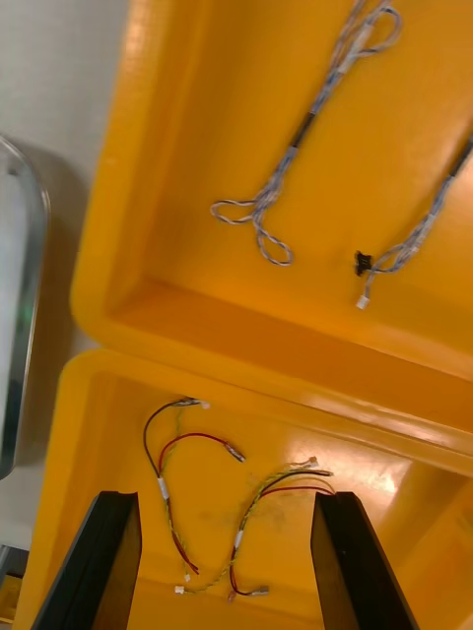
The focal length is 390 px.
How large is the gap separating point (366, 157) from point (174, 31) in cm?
12.5

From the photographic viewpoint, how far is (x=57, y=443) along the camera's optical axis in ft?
0.755

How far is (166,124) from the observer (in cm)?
21.0

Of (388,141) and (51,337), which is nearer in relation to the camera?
(388,141)

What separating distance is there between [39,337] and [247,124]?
20.1cm

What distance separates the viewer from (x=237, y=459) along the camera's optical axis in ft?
1.013

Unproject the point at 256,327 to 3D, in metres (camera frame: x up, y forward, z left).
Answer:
(-0.008, 0.246, -0.018)

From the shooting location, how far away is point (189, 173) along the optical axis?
0.751 ft

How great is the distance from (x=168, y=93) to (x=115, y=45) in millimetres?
54

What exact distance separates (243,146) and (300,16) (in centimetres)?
6.8

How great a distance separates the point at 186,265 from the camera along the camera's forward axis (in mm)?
252

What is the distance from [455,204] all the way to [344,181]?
70 mm

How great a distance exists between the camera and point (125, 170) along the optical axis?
16.9 centimetres

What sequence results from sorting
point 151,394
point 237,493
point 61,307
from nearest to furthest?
point 61,307 → point 151,394 → point 237,493

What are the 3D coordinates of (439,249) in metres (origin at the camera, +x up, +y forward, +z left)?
(0.041, 0.243, -0.133)

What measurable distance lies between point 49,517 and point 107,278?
0.178m

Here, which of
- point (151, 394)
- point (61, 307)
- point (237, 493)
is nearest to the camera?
point (61, 307)

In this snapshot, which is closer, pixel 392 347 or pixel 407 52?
pixel 407 52

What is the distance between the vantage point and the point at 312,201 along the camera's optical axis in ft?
0.766

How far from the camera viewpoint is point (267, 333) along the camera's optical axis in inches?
9.63

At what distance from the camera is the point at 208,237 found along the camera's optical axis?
0.244m

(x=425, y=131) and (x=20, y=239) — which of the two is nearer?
(x=425, y=131)

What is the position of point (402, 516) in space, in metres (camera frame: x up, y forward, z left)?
(-0.177, 0.338, -0.153)
